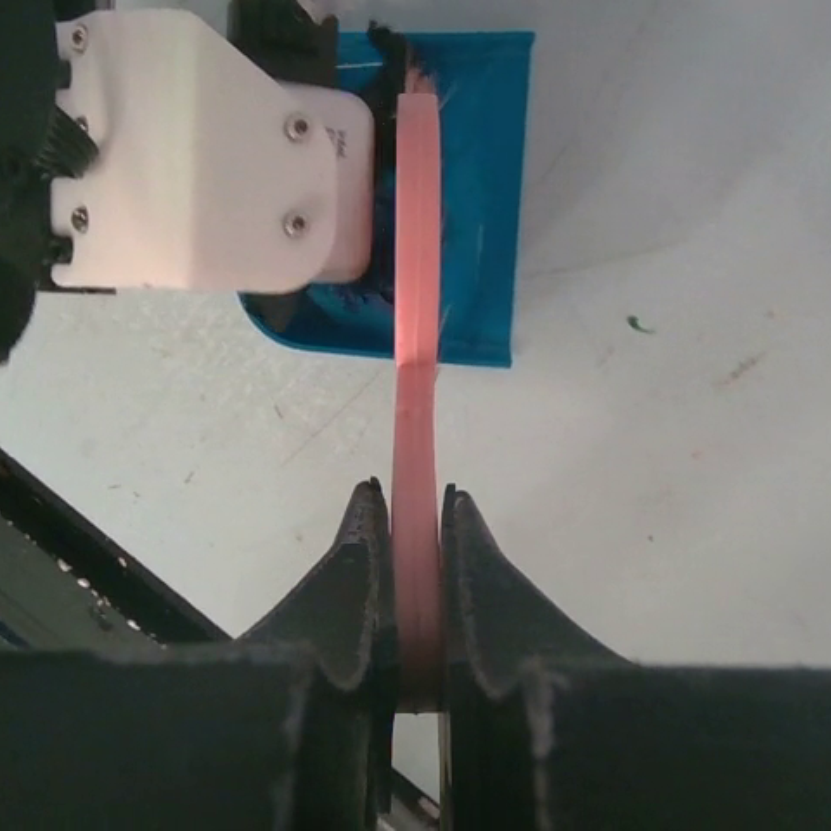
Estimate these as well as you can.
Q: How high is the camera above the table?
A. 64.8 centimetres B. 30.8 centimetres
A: B.
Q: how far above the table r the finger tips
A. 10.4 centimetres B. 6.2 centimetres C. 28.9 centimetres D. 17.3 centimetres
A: D.
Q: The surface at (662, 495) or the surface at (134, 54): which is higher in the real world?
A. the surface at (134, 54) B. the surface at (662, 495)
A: A.
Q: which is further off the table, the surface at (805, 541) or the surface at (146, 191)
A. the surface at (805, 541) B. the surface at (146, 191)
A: B.
